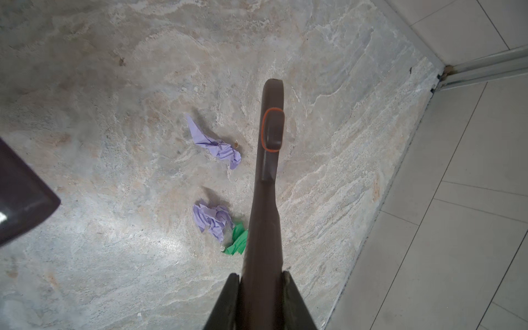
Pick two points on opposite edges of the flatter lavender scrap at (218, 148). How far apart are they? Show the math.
Real span ≈ 8.8 cm
Endpoints: (188, 127), (239, 163)
Apparent span = √((239 - 188)² + (163 - 127)²) = 62 px
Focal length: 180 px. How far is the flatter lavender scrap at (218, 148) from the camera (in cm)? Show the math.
Distance = focal length · real span / apparent span = 180 · 8.8 / 62 = 25.5 cm
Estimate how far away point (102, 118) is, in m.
0.242
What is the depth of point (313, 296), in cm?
40.1
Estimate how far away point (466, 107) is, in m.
0.387
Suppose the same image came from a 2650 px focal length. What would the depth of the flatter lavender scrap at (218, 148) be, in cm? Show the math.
Distance = focal length · real span / apparent span = 2650 · 8.8 / 62 = 376.1 cm
